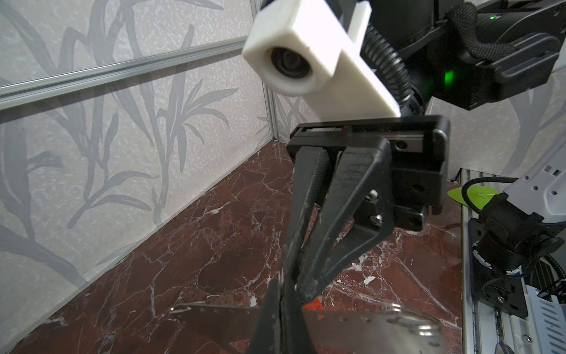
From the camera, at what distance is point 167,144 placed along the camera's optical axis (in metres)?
0.599

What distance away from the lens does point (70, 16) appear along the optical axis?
388 mm

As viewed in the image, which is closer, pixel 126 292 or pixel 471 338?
pixel 471 338

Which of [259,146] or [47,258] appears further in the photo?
[259,146]

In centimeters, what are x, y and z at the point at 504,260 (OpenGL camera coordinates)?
(41.2, -14.6, -36.7)

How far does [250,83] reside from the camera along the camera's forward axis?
0.812 m

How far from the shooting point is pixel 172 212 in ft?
2.136

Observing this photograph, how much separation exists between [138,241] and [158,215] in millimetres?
83

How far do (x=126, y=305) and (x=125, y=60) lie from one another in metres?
0.523

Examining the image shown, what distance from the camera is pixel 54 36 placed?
0.378 meters

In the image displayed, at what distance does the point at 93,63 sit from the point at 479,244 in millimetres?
885

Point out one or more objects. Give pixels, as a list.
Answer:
- keys (352,324)

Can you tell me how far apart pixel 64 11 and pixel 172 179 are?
0.402 metres

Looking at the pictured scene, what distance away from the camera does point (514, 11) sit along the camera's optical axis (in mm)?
166

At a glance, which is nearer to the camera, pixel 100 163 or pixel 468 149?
pixel 100 163

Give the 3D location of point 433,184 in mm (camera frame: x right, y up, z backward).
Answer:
(84, -4, -110)

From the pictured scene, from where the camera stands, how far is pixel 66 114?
41.4 cm

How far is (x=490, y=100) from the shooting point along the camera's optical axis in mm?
157
